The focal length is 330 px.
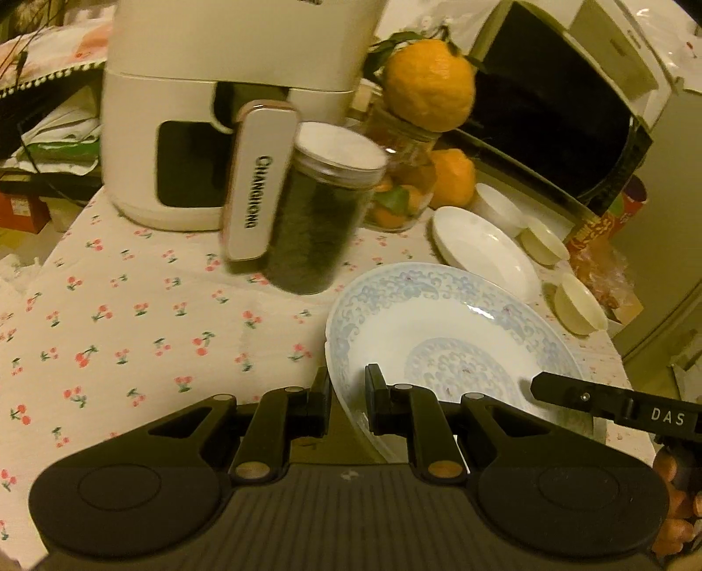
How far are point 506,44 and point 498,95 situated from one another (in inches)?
3.27

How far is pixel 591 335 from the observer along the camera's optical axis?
0.415 m

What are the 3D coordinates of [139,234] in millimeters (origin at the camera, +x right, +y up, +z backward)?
(-177, 56, -233)

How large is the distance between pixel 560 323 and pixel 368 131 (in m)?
0.363

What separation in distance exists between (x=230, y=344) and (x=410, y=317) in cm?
11.9

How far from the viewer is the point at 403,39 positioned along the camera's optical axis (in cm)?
24.6

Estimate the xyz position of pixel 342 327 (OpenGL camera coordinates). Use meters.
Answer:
(-0.003, -0.015, -0.176)

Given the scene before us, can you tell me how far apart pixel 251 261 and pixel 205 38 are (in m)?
0.177

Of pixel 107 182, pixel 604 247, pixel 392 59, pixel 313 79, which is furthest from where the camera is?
pixel 604 247

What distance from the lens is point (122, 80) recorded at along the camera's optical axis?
0.143 meters

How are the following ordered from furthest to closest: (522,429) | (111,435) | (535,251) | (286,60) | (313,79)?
(535,251) > (313,79) > (286,60) > (111,435) > (522,429)

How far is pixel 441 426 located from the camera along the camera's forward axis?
0.076m

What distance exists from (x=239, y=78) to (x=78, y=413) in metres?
0.229

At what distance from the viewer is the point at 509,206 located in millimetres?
496

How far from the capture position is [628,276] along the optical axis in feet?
2.082

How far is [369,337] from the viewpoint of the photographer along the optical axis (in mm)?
186

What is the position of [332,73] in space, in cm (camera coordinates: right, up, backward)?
(-1.1, 16.6, -19.7)

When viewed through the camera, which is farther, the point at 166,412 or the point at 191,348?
the point at 191,348

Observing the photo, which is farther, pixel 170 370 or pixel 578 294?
pixel 578 294

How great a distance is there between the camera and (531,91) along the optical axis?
0.347m

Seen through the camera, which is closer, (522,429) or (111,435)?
(522,429)

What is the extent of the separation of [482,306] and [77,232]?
34.0 cm

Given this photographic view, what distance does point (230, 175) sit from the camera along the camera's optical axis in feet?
0.559
